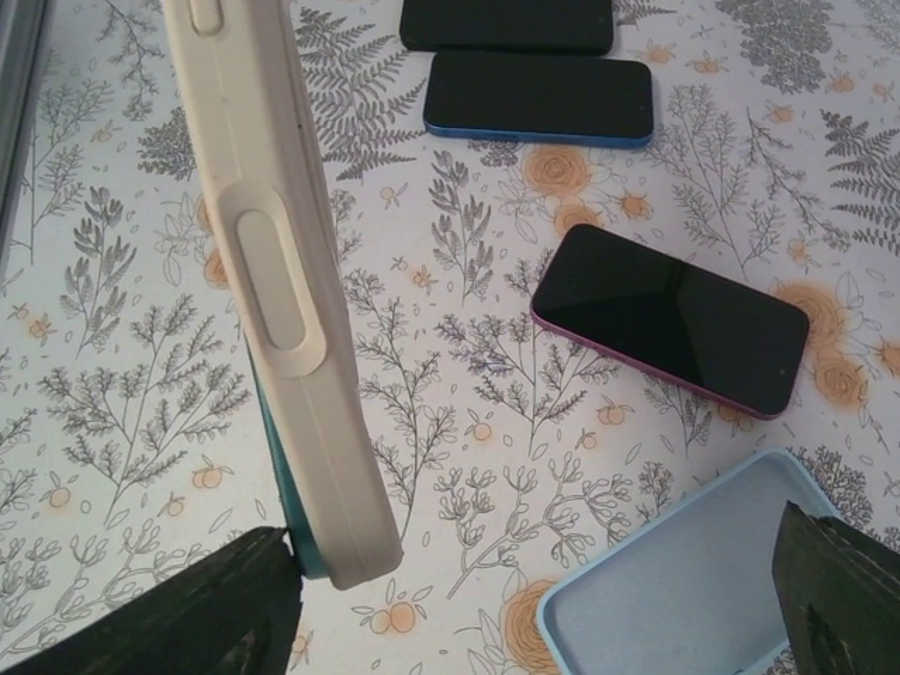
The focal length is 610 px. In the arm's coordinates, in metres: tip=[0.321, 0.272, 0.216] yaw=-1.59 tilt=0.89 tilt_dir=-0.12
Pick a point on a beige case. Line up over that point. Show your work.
Beige case: at (235, 56)
Going straight down, the gripper lands at: (502, 605)
Gap right in the picture ≈ -0.046 m
Gap up in the picture ≈ 0.056 m
Picture right, in the arm's axes = (cos(yaw), sin(yaw)) = (cos(-1.59), sin(-1.59)) = (-0.019, -1.000)
Picture up, in the arm's axes = (-sin(yaw), cos(yaw)) = (1.000, -0.019)
Move = gap right * picture right + gap up * picture up = -0.046 * (-0.019, -1.000) + 0.056 * (1.000, -0.019) = (0.057, 0.045) m
New position = tip + move = (0.321, 0.272) + (0.057, 0.045) = (0.378, 0.317) m
Length of the move = sqrt(0.057^2 + 0.045^2) = 0.073 m
Lined up to begin with (within 0.02 m)? 0.073 >= 0.02, so no
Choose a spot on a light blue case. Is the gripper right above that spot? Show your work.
Light blue case: at (665, 608)
Going straight down, the gripper lands at: (502, 605)
Gap right in the picture ≈ 0.076 m
Gap up in the picture ≈ -0.001 m
Picture right, in the arm's axes = (cos(yaw), sin(yaw)) = (cos(-1.59), sin(-1.59)) = (-0.019, -1.000)
Picture up, in the arm's axes = (-sin(yaw), cos(yaw)) = (1.000, -0.019)
Move = gap right * picture right + gap up * picture up = 0.076 * (-0.019, -1.000) + (-0.001) * (1.000, -0.019) = (-0.002, -0.076) m
New position = tip + move = (0.321, 0.272) + (-0.002, -0.076) = (0.319, 0.196) m
Length of the move = sqrt((-0.002)^2 + (-0.076)^2) = 0.076 m
Lined up (within 0.02 m)? 0.076 >= 0.02, so no
